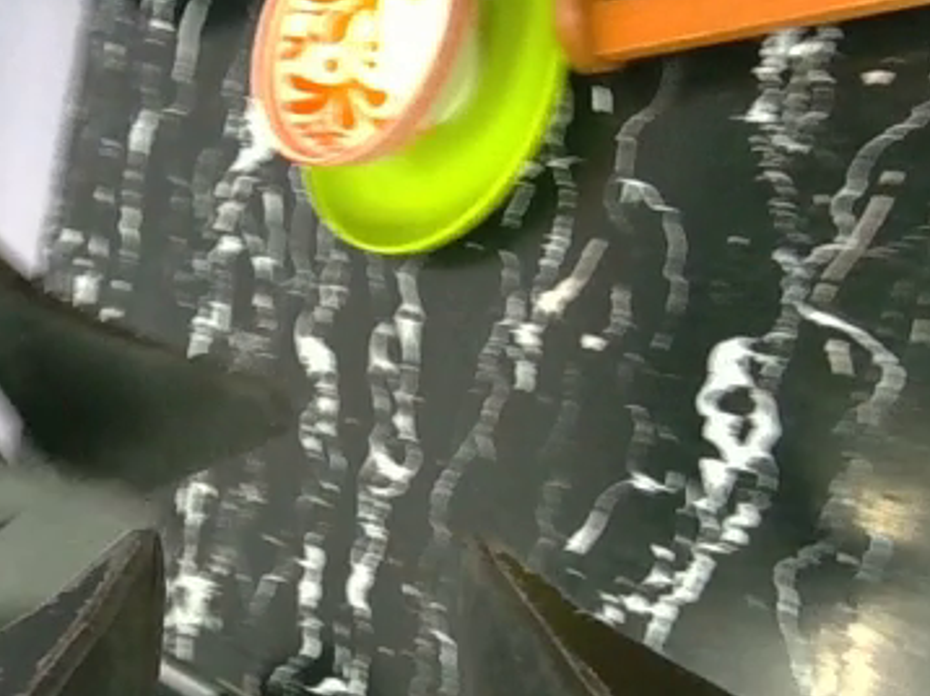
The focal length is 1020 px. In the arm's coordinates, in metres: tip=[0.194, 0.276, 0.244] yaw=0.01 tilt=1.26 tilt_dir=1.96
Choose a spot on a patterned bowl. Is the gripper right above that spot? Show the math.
Patterned bowl: pixel (367, 24)
Going straight down, the gripper lands at: (902, 595)
Gap right in the image ≈ -0.180 m
Gap up in the image ≈ 0.261 m
Image right, in the arm's axes = (cos(yaw), sin(yaw)) = (cos(0.01), sin(0.01)) = (1.000, 0.010)
Image up, in the arm's axes = (-sin(yaw), cos(yaw)) = (-0.010, 1.000)
Move = gap right × image right + gap up × image up = -0.180 × (1.000, 0.010) + 0.261 × (-0.010, 1.000) = (-0.183, 0.259) m
New position = tip + move = (0.194, 0.276) + (-0.183, 0.259) = (0.011, 0.535) m
Length of the move = √((-0.183)² + 0.259²) = 0.317 m
Lined up (within 0.02 m)? 0.317 ≥ 0.02, so no
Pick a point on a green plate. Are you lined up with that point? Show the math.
Green plate: pixel (419, 196)
Going straight down, the gripper lands at: (902, 595)
Gap right in the image ≈ -0.171 m
Gap up in the image ≈ 0.181 m
Image right, in the arm's axes = (cos(yaw), sin(yaw)) = (cos(0.01), sin(0.01)) = (1.000, 0.010)
Image up, in the arm's axes = (-sin(yaw), cos(yaw)) = (-0.010, 1.000)
Move = gap right × image right + gap up × image up = -0.171 × (1.000, 0.010) + 0.181 × (-0.010, 1.000) = (-0.173, 0.179) m
New position = tip + move = (0.194, 0.276) + (-0.173, 0.179) = (0.021, 0.455) m
Length of the move = √((-0.173)² + 0.179²) = 0.249 m
Lined up (within 0.02 m)? 0.249 ≥ 0.02, so no
